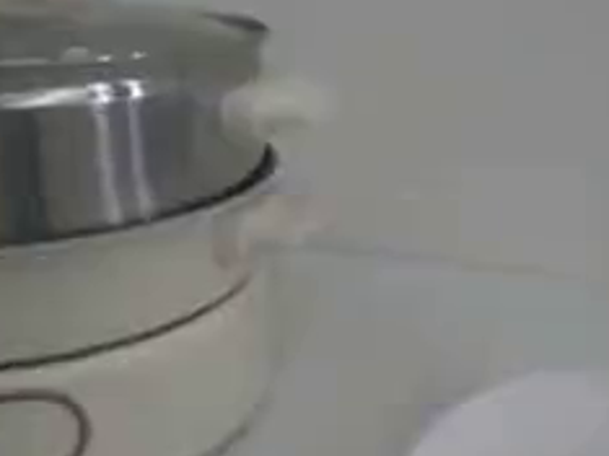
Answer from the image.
Next: the point at (79, 294) or the point at (454, 50), which is closer to the camera?
Answer:
The point at (79, 294).
The point at (22, 50) from the point at (239, 395), distance? Roughly is fine. Say it as you would aloud.
Answer:
Twenty-one centimetres.
The point at (239, 395) is further than the point at (22, 50) by how much? Roughly is fine. Say it as you would aloud.
Answer:
Ten centimetres.
